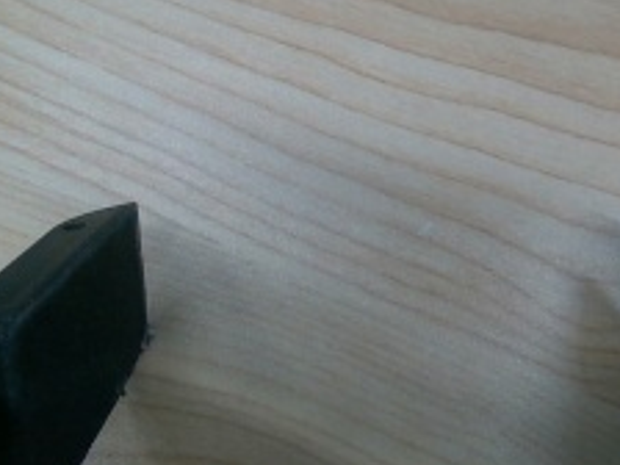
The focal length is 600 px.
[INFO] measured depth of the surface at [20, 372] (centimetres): 6
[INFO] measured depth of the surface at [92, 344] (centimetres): 8
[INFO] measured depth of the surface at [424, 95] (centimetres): 12
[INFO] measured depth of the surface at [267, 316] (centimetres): 10
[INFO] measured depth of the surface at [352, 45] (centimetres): 13
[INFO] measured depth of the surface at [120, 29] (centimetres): 13
